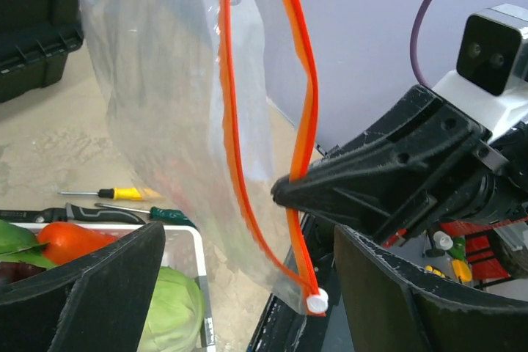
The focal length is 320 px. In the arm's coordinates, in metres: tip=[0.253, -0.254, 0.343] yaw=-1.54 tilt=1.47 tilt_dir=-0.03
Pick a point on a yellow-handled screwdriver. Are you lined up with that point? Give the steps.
Yellow-handled screwdriver: at (111, 193)
Where the gripper would land, going straight down: (108, 332)
Gap right in the image ≈ -0.044 m
Gap up in the image ≈ 0.171 m
Image right, in the arm's axes = (cos(yaw), sin(yaw)) = (cos(-1.54), sin(-1.54)) = (0.031, -1.000)
Image up, in the arm's axes = (-sin(yaw), cos(yaw)) = (1.000, 0.031)
Move = gap right × image right + gap up × image up = -0.044 × (0.031, -1.000) + 0.171 × (1.000, 0.031) = (0.170, 0.049) m
New position = tip + move = (0.253, -0.254) + (0.170, 0.049) = (0.423, -0.205) m
Length of the move = √(0.170² + 0.049²) = 0.177 m
Lined up (within 0.02 m)? 0.177 ≥ 0.02, so no
